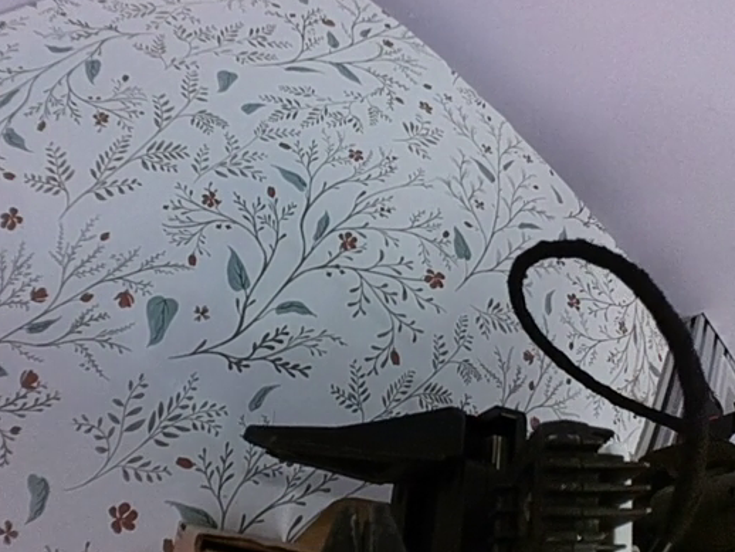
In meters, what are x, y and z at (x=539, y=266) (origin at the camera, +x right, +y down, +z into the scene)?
(0.165, -0.010, 0.445)

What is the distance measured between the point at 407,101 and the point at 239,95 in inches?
7.05

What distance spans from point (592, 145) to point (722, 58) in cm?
20.3

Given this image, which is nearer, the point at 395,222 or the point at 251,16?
the point at 395,222

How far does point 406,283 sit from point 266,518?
198mm

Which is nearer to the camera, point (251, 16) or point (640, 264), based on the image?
point (251, 16)

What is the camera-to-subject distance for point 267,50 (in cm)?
42.9

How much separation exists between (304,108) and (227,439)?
28.5cm

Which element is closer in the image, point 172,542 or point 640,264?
point 172,542

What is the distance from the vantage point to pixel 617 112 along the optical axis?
0.508m

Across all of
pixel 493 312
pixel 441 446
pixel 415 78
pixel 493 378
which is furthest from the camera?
pixel 415 78

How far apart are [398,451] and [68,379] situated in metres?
0.195

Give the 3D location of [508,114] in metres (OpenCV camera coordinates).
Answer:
(0.188, -0.215, 0.603)

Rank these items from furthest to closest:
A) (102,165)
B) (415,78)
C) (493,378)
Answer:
(415,78) > (493,378) > (102,165)

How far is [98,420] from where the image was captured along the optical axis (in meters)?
0.234

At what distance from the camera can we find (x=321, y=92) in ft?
1.410

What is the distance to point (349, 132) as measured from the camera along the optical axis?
42.0 cm

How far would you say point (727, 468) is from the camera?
5.35 inches

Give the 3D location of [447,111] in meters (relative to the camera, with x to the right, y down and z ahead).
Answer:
(0.087, -0.178, 0.498)

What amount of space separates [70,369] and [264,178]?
0.648ft

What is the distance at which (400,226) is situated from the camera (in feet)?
1.288

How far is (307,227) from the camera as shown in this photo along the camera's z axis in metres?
0.353

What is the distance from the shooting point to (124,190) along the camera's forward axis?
0.303 m
